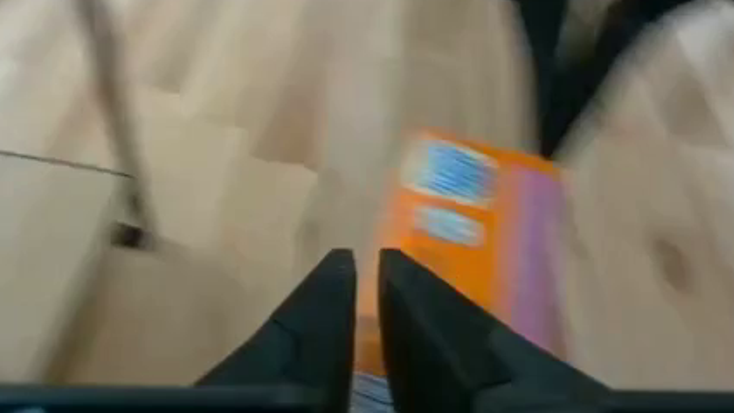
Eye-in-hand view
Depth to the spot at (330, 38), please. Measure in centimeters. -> 40.0
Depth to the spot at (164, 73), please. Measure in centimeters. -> 35.0
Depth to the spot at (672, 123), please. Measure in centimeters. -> 39.2
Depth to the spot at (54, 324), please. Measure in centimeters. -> 19.0
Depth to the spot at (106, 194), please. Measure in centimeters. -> 22.7
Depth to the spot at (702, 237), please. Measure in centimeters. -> 32.7
